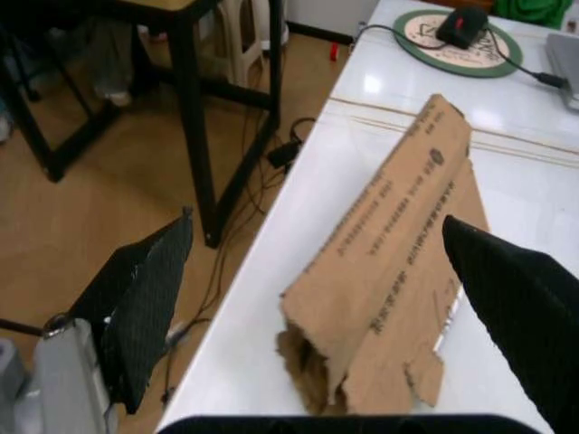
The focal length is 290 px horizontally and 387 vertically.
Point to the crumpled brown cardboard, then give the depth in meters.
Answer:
[389,262], 0.178 meters

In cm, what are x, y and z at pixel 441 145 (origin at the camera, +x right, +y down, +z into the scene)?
(12.2, -4.2, 22.9)

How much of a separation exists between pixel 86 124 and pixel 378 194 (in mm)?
1797

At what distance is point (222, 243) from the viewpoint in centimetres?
126.3

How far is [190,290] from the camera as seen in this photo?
1.136 metres

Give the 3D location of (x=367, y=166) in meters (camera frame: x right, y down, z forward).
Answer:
(0.091, -0.042, 0.331)

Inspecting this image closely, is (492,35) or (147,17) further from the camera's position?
(147,17)

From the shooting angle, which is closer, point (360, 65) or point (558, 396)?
point (558, 396)

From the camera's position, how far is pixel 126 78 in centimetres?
160.7

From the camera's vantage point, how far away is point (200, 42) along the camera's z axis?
1880 mm

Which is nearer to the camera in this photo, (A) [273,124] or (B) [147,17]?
(B) [147,17]

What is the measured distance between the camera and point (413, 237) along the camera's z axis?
0.653 ft

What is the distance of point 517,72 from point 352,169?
345 mm

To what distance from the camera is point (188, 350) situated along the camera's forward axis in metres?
1.010

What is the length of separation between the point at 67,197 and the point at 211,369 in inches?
60.84

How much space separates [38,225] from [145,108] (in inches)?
30.46

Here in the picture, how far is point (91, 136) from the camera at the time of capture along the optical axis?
61.23 inches

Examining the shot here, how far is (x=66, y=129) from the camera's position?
167.0 centimetres
